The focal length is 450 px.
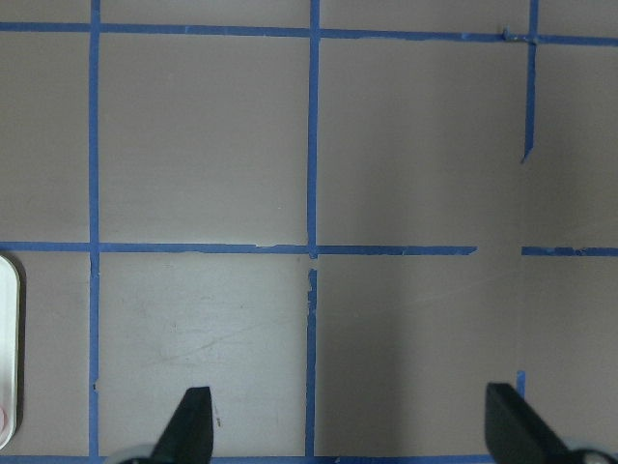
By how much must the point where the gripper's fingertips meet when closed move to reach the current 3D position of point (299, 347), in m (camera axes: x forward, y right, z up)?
(0.349, -0.026, -0.072)

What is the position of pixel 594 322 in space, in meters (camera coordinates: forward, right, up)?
(0.518, 0.328, -0.103)

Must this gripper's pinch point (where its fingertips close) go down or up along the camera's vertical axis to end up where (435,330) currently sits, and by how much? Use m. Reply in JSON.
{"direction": "down", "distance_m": 0.053}

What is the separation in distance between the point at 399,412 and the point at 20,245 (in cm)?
46.6

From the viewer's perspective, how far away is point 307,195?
50.5 centimetres

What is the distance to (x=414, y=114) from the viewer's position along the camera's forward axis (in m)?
0.506

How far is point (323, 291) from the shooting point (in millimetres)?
508

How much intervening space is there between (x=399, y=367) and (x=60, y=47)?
52.1 centimetres

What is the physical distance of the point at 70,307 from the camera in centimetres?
50.0

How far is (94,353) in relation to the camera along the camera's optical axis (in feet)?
1.649

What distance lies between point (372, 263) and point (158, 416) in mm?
297

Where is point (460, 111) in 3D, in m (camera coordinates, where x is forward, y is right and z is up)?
(0.507, 0.168, 0.138)

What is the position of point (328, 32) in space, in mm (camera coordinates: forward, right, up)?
(500, 19, 225)

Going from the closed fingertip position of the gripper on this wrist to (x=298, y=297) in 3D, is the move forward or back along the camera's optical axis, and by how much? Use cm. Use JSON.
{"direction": "forward", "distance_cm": 34.7}

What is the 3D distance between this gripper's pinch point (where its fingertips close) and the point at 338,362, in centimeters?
36.2

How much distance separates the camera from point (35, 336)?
1.641ft

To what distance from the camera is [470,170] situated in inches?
20.05

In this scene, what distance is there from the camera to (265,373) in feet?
1.668

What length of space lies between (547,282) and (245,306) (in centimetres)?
34.8

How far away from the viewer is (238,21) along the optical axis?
0.497 meters

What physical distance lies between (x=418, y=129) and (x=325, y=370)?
0.963 feet

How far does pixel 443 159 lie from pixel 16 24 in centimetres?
49.6
